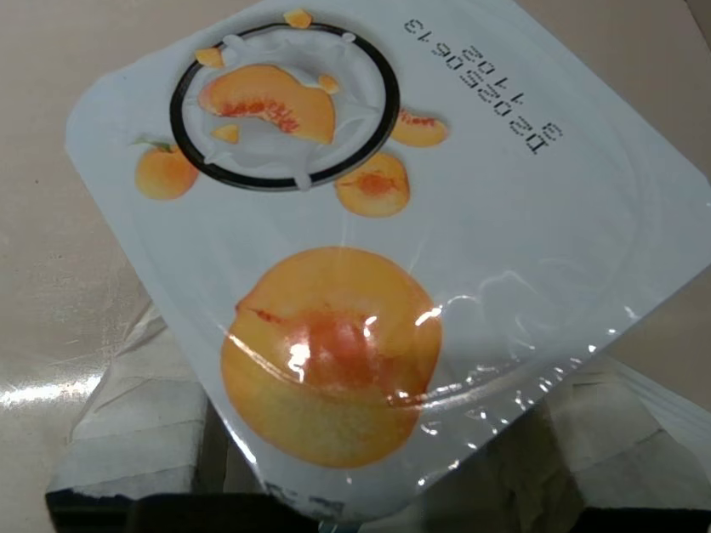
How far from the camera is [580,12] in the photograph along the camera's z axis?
0.138m

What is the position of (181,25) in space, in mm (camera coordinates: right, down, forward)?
(-41, -57, 127)

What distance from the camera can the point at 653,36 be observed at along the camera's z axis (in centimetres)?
13.8

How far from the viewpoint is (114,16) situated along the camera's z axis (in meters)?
0.126

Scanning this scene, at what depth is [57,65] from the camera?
0.395 ft

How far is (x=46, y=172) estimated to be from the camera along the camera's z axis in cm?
11.2

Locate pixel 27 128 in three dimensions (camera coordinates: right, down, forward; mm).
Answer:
(-72, -30, 114)

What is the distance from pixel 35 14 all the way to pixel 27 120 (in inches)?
1.18

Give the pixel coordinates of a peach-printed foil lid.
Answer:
(400, 234)

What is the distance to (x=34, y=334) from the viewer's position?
0.333 feet

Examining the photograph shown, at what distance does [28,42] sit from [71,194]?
0.042 meters

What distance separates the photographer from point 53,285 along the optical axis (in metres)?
0.105

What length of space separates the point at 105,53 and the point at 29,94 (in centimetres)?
1.9

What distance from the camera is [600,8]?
0.456ft
